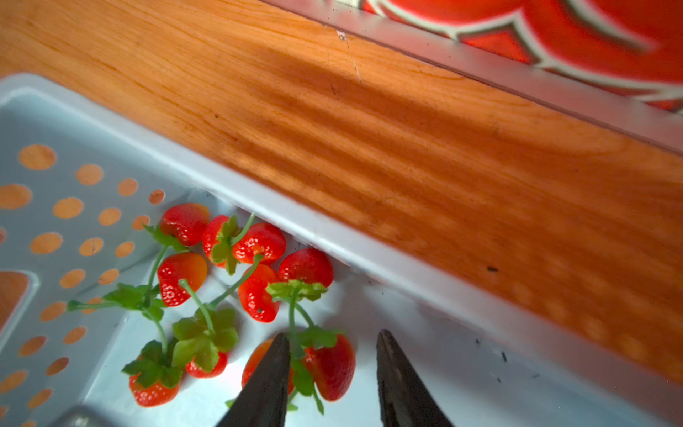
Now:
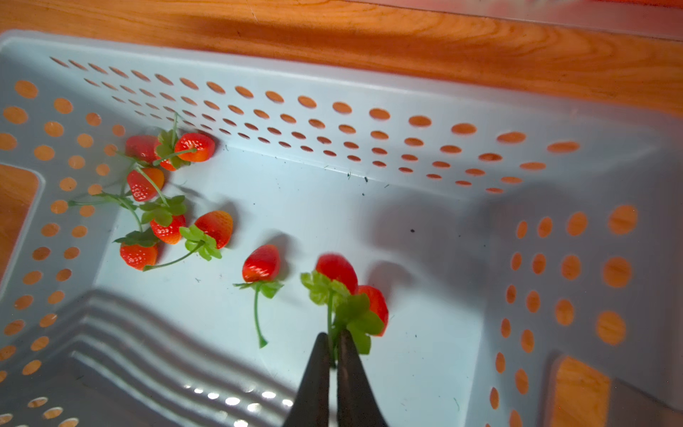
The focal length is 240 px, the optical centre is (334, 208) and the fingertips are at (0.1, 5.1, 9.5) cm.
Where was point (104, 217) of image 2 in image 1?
[113, 309]
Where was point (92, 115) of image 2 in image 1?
[127, 181]
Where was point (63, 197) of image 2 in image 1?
[62, 297]
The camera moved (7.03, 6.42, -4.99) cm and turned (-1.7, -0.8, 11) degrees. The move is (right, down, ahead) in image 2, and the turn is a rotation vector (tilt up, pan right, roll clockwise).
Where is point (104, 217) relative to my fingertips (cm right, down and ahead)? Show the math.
Same point in image 1: (113, 309)
Lens distortion: small
With the camera's turn undone = (113, 309) rotated by (1.7, 0.8, -11) degrees = (144, 338)
Shift in y = 338 - 217 = 121 px
Pixels from centre = 338 - 208 = 130 px
Depth = (focal length * move down - pixels from centre * move ahead) / shift = (240 * 6.42 - 130 * (-4.99)) / 121 = (1540.8 - (-648.7)) / 121 = 2189.5 / 121 = 18.1 cm
Right of the camera = (x - centre x) * depth / focal length = (104 - 334) * 18.1 / 240 = -17.3 cm
Down from the camera = (y - centre y) * depth / focal length = (217 - 208) * 18.1 / 240 = 0.7 cm
Offset = (right, down, depth) - fingertips = (-17.3, 0.7, 18.1) - (0.1, 5.1, 9.5) = (-17.4, -4.4, 8.6) cm
Between the fingers? no
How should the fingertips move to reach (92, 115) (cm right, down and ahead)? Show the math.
Same point in image 1: (127, 181)
Lens distortion: small
With the camera's turn undone = (127, 181) rotated by (1.7, 0.8, -11) degrees = (130, 213)
Shift in y = 213 - 115 = 98 px
Pixels from centre = 213 - 208 = 5 px
Depth = (focal length * move down - pixels from centre * move ahead) / shift = (240 * 6.42 - 5 * (-4.99)) / 98 = (1540.8 - (-24.95)) / 98 = 1565.75 / 98 = 16.0 cm
Right of the camera ~ -16.2 cm
Down from the camera ~ -5.8 cm
Offset = (right, down, depth) - fingertips = (-16.2, -5.8, 16.0) - (0.1, 5.1, 9.5) = (-16.3, -10.9, 6.5) cm
Between the fingers? no
